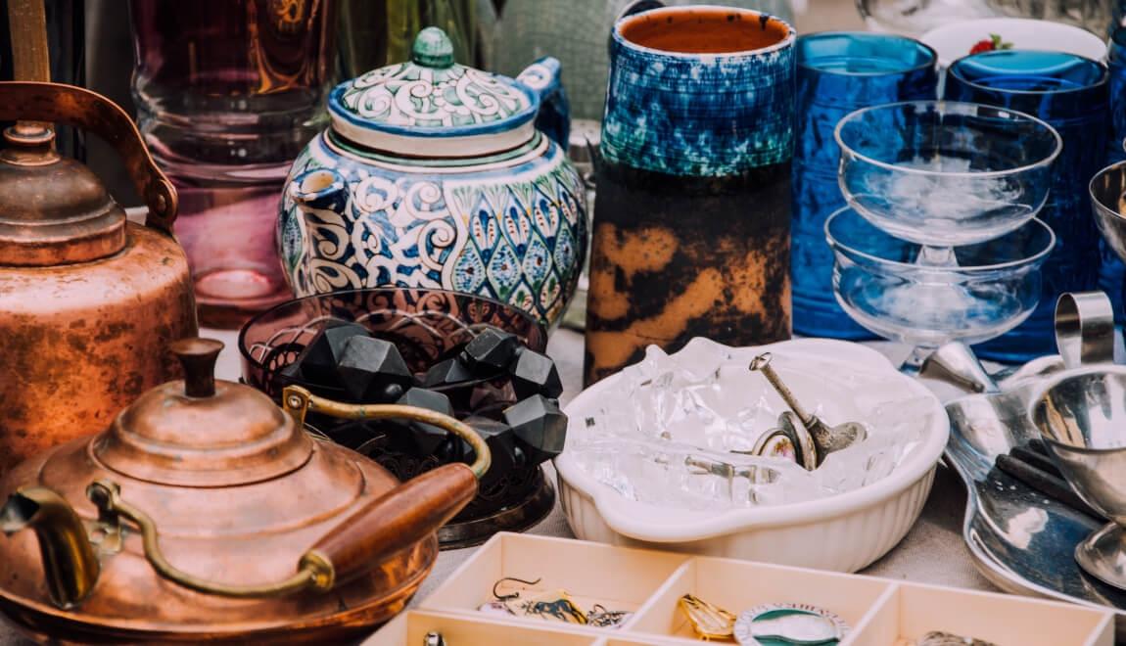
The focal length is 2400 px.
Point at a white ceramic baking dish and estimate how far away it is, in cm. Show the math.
Location: (778, 525)
Opposite edges: (569, 515), (947, 434)
Apparent size = √((947 − 569)² + (515 − 434)²) = 387 px
Real size ≈ 17.6 cm
Distance from the camera = focal length × real size ÷ apparent size = 2400 × 17.6 ÷ 387 = 109.1 cm
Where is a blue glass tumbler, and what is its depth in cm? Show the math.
Location: (1071, 173)
Opposite edges: (1042, 52), (1053, 351)
Apparent size = √((1053 − 1042)² + (351 − 52)²) = 299 px
Real size ≈ 16.5 cm
Distance from the camera = focal length × real size ÷ apparent size = 2400 × 16.5 ÷ 299 = 132.4 cm
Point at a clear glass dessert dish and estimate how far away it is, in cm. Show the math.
Location: (933, 288)
Opposite edges: (834, 279), (1040, 288)
Apparent size = √((1040 − 834)² + (288 − 279)²) = 206 px
Real size ≈ 10.8 cm
Distance from the camera = focal length × real size ÷ apparent size = 2400 × 10.8 ÷ 206 = 125.8 cm
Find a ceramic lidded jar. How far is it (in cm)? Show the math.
Location: (438, 187)
Opposite edges: (285, 192), (583, 185)
Apparent size = √((583 − 285)² + (192 − 185)²) = 298 px
Real size ≈ 15.3 cm
Distance from the camera = focal length × real size ÷ apparent size = 2400 × 15.3 ÷ 298 = 123.2 cm
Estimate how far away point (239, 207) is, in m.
1.389
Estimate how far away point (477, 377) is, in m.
1.125
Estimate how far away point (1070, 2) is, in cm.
151.6
